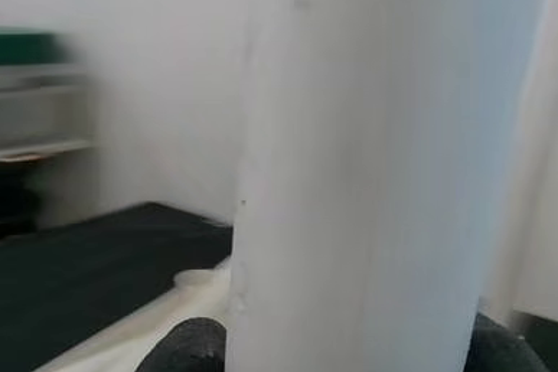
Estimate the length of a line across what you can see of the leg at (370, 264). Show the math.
Actual span ≈ 2.8 cm
Edge pixels: (234, 238), (480, 286)
Span in pixels = sqrt((480 - 234)^2 + (286 - 238)^2) = 251 px
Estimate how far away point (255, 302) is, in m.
0.065
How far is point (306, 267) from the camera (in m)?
0.060
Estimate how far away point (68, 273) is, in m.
0.762
